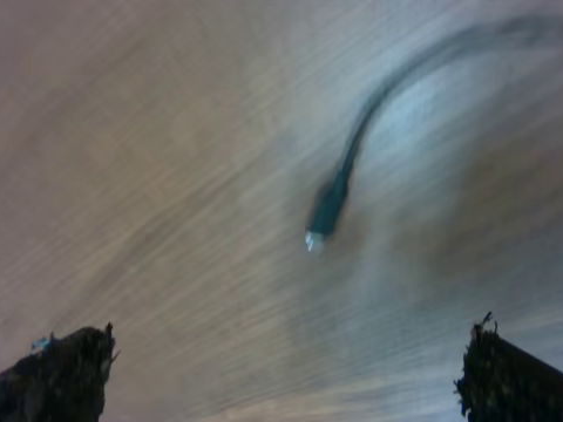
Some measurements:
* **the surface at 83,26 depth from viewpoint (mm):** 215
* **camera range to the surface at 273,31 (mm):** 173
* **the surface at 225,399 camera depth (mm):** 224
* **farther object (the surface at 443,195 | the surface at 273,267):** surface at 273,267
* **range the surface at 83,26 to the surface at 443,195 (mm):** 212
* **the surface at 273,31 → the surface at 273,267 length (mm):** 113
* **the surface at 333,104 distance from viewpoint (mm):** 168
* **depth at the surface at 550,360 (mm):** 152
